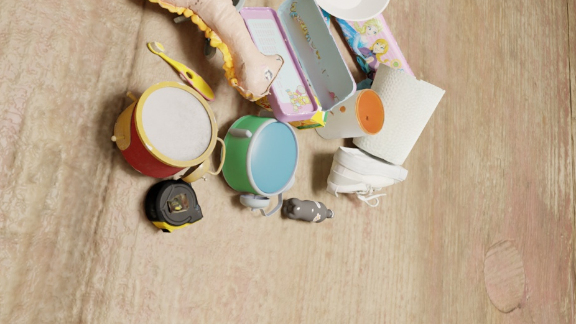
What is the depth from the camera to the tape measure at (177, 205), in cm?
78.2
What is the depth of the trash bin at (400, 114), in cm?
108.7
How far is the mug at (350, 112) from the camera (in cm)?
103.5
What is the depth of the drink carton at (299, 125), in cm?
96.5
